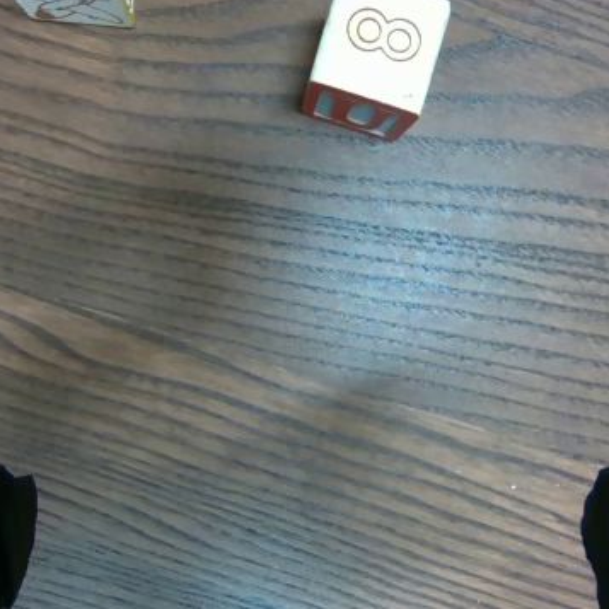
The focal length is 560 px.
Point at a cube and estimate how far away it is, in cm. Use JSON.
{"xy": [382, 34], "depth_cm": 13.9}
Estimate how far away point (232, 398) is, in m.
0.172
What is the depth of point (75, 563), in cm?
17.1
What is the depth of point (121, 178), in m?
0.168
